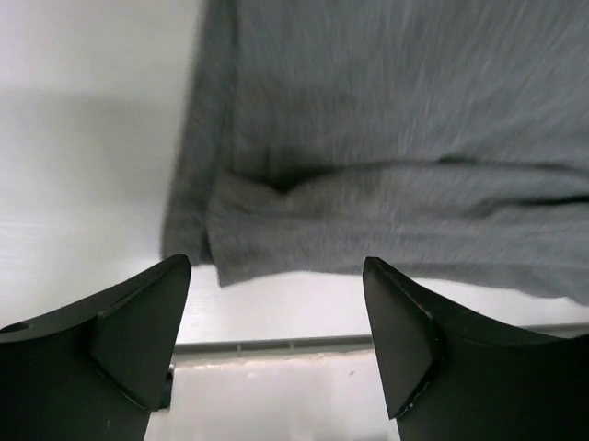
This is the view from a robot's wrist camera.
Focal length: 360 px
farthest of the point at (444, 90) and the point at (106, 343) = point at (444, 90)
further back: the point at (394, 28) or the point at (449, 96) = point at (449, 96)
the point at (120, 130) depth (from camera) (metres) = 0.151
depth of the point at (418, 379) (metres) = 0.085
